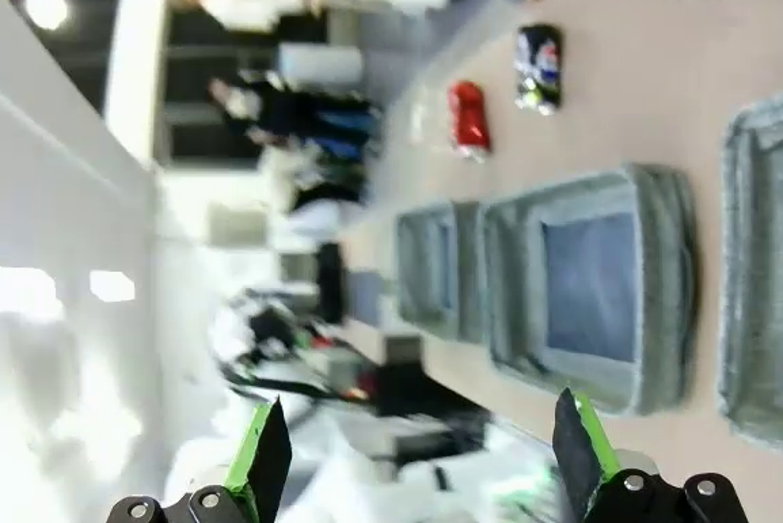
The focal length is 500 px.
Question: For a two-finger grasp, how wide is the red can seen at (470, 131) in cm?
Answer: 5.4

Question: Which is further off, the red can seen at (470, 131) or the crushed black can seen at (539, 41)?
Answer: red can

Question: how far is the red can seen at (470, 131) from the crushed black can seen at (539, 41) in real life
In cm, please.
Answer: 22.5

